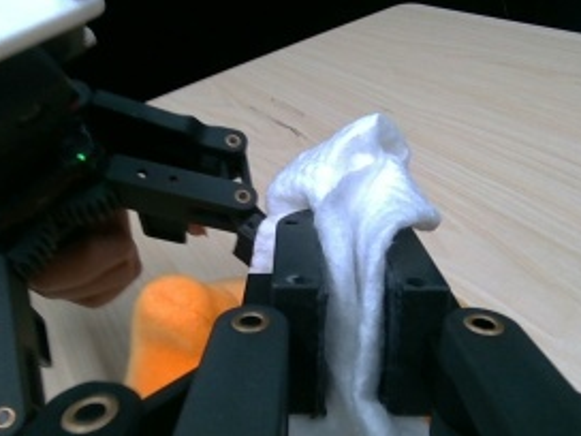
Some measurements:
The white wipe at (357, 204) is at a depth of 9 cm.
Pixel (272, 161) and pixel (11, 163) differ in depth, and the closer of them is pixel (11, 163).
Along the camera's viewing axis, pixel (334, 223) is 9 cm out.
